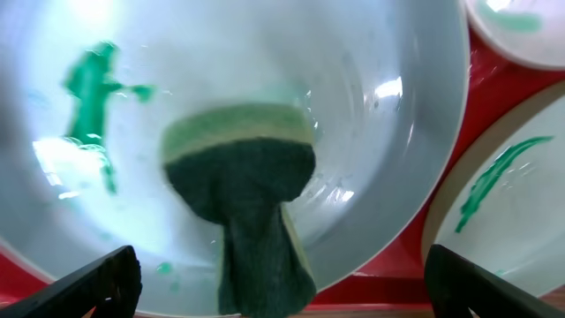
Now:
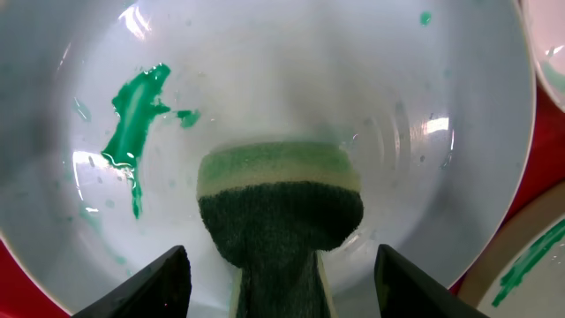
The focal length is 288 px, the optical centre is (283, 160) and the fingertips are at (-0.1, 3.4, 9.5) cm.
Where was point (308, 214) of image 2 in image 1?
[265, 168]
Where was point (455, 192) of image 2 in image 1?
[409, 132]
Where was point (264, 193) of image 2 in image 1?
[221, 153]
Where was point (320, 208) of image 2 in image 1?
[275, 161]
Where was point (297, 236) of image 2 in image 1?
[258, 189]
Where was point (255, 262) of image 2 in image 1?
[228, 217]
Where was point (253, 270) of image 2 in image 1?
[230, 225]
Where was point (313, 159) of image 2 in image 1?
[265, 117]
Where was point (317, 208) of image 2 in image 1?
[273, 162]
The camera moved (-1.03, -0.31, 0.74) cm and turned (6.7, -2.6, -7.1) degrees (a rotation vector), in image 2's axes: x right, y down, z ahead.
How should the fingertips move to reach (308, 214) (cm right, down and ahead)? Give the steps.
Same point in image 1: (265, 168)
Lens distortion: small
With the camera's turn undone = (265, 168) rotated by (-6.7, 2.6, 7.1) degrees = (275, 200)
Parallax in x = 275 - 308 = -33 px
Pixels from centre = 275 - 283 = -8 px
Depth = (focal length * move right - pixels from centre * move ahead) / parallax = (288 * (-1.03) - (-8) * 0.74) / (-33) = (-296.64 - (-5.92)) / (-33) = -290.72 / (-33) = 8.8 cm
Right of the camera = (x - centre x) * depth / focal length = (308 - 283) * 8.8 / 288 = 0.8 cm
Down from the camera = (y - centre y) * depth / focal length = (214 - 160) * 8.8 / 288 = 1.7 cm
From the fingertips = (right, down, depth) - fingertips = (0.8, 1.7, 8.8) - (-0.1, 3.4, 9.5) = (0.9, -1.7, -0.7) cm
Between the fingers? no
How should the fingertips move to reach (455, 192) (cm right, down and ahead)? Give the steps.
Same point in image 1: (409, 132)
Lens distortion: small
With the camera's turn undone = (409, 132) rotated by (-6.7, 2.6, 7.1) degrees = (425, 182)
Parallax in x = 425 - 455 = -30 px
Pixels from centre = 425 - 283 = 142 px
Depth = (focal length * move right - pixels from centre * move ahead) / parallax = (288 * (-1.03) - 142 * 0.74) / (-30) = (-296.64 - 105.08) / (-30) = -401.72 / (-30) = 13.4 cm
Right of the camera = (x - centre x) * depth / focal length = (455 - 283) * 13.4 / 288 = 8.0 cm
Down from the camera = (y - centre y) * depth / focal length = (192 - 160) * 13.4 / 288 = 1.5 cm
From the fingertips = (right, down, depth) - fingertips = (8.0, 1.5, 13.4) - (-0.1, 3.4, 9.5) = (8.1, -1.9, 3.9) cm
Between the fingers? no
